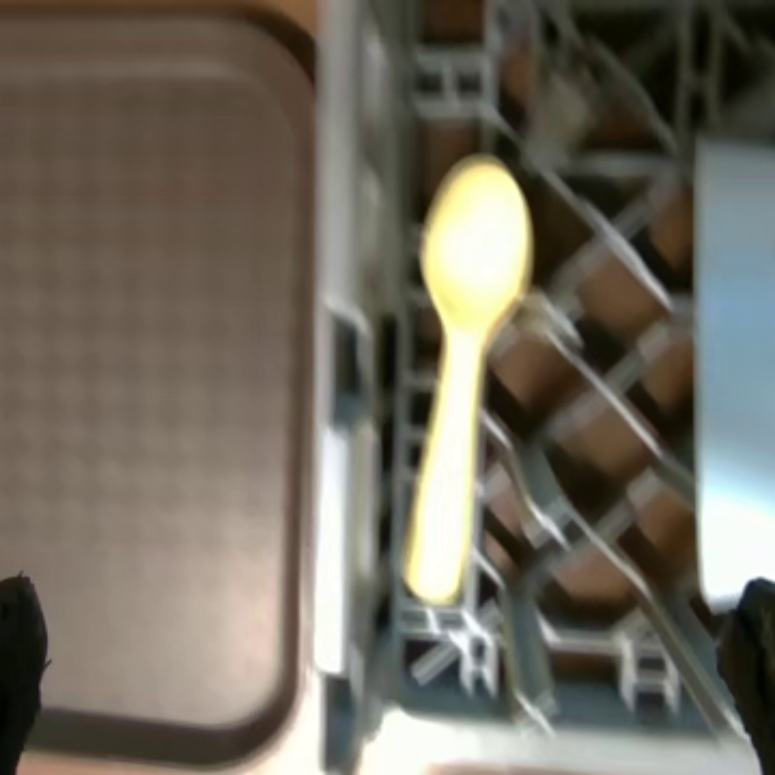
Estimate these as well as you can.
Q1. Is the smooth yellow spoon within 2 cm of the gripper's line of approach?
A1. nope

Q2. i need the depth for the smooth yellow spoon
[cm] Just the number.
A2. 22.0

